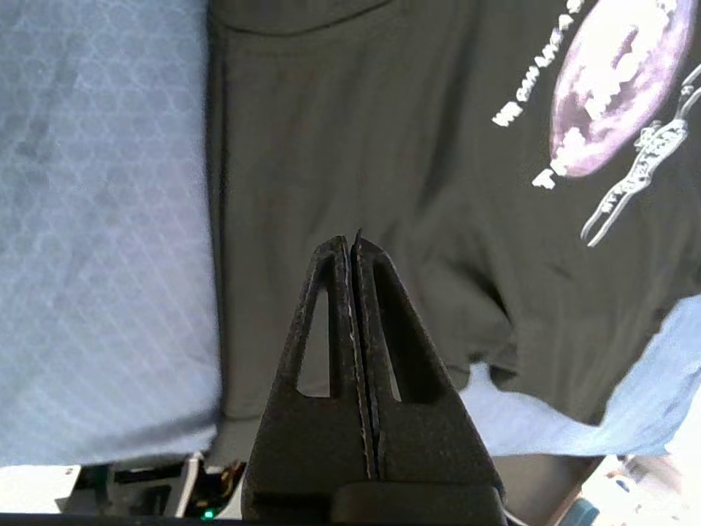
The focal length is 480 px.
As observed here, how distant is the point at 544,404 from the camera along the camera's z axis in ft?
1.695

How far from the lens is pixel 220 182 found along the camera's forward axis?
0.540ft

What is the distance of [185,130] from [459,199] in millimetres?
153

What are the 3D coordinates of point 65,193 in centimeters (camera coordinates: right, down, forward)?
(-9.1, -2.2, 14.3)

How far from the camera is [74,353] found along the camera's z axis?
0.176m

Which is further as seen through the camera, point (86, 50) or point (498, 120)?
point (498, 120)

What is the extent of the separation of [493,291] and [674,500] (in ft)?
4.681

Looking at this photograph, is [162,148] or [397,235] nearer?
[162,148]

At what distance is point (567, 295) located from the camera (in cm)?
39.1

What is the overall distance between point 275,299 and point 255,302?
10 millimetres

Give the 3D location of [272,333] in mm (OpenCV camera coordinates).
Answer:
(-38, 33, 222)

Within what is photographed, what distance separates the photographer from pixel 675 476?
1.355m

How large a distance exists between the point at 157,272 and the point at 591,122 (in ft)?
0.848

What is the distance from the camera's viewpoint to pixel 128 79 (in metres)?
0.137

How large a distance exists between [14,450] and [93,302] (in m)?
0.093

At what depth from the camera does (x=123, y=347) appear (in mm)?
185

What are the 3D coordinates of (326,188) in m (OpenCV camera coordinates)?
(-0.011, -0.031, 0.198)

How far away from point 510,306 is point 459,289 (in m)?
0.048

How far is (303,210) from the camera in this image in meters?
0.195

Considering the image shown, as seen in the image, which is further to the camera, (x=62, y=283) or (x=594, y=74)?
(x=594, y=74)

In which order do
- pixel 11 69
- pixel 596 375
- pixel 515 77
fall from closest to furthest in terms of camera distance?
pixel 11 69 → pixel 515 77 → pixel 596 375

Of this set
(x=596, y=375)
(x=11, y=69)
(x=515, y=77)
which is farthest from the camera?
(x=596, y=375)

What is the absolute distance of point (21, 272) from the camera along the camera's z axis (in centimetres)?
14.9
